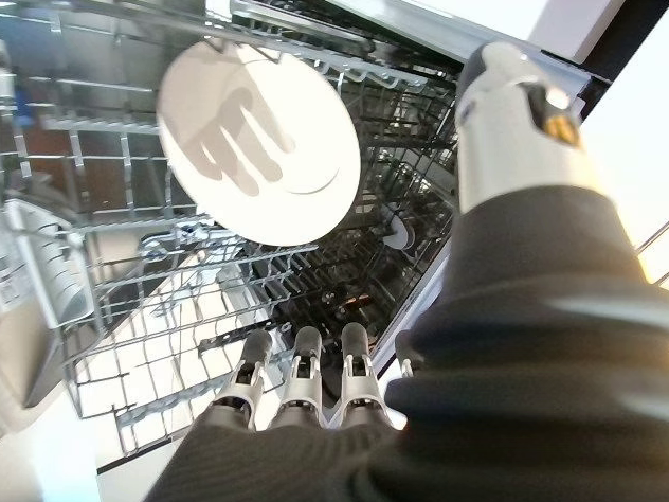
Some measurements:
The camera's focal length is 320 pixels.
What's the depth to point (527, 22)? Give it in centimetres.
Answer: 19.7 centimetres.
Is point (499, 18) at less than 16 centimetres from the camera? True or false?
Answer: False.
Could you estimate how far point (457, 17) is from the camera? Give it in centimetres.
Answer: 23.4 centimetres.
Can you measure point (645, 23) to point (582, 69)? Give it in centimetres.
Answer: 3.2 centimetres.
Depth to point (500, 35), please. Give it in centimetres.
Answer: 21.5 centimetres.
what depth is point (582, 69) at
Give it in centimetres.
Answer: 18.2 centimetres.
